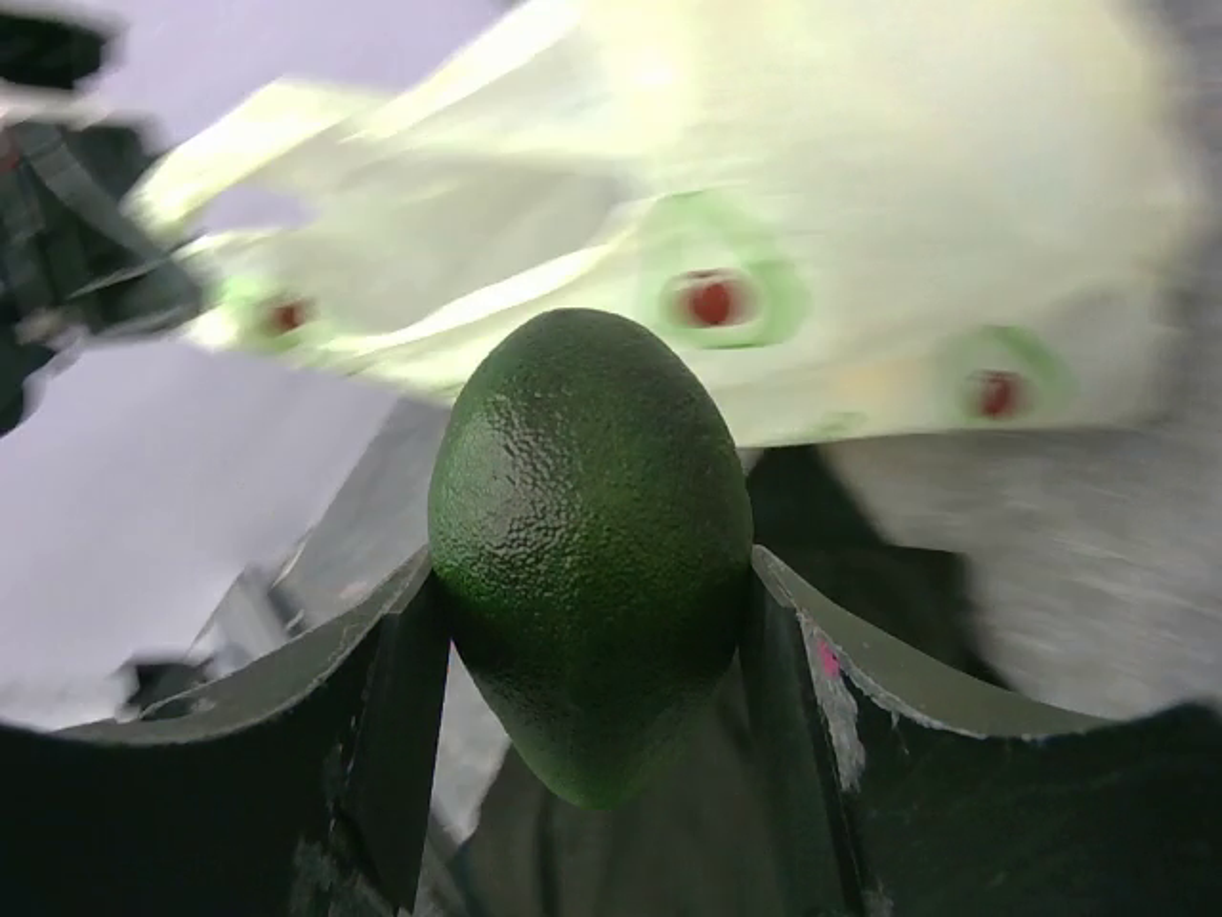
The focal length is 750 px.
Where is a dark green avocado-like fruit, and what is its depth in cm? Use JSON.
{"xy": [592, 507], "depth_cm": 11.3}
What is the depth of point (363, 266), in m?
0.343
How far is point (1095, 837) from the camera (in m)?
0.045
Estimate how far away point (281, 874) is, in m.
0.067
